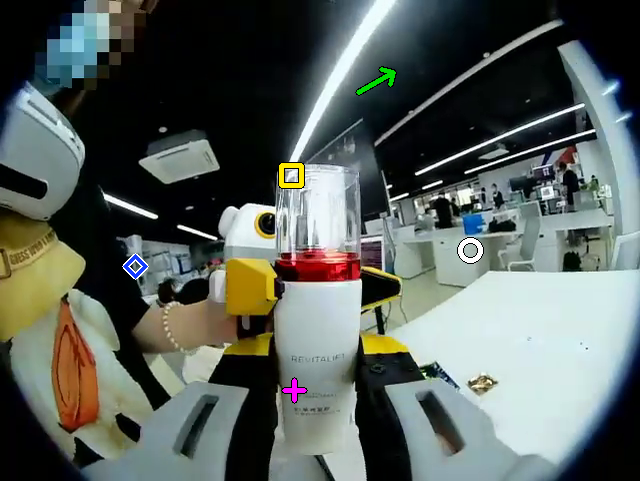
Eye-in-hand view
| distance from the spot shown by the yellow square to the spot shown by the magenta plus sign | 0.10 m |
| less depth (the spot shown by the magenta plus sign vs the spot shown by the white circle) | the spot shown by the magenta plus sign |
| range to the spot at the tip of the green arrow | 1.79 m |
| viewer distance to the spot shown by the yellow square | 0.09 m |
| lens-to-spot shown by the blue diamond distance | 3.90 m |
